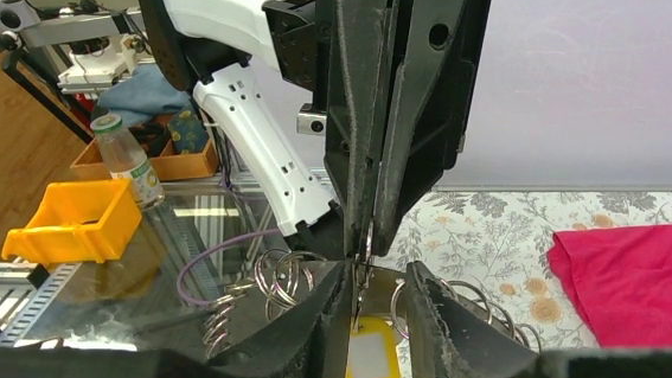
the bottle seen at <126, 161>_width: 0.063 meters
